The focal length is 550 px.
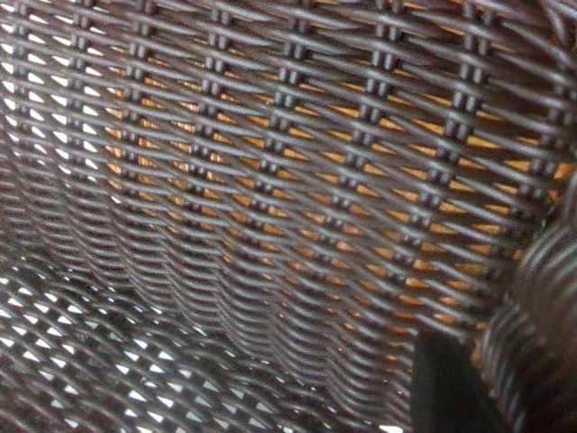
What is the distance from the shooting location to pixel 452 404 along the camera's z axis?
93 mm

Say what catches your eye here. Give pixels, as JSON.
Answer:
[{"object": "dark weave", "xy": [271, 198]}]

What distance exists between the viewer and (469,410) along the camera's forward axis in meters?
0.091

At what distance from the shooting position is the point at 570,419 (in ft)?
0.378

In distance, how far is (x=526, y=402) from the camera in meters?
0.132

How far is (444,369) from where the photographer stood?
10.4 centimetres

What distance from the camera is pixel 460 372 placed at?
0.338 feet
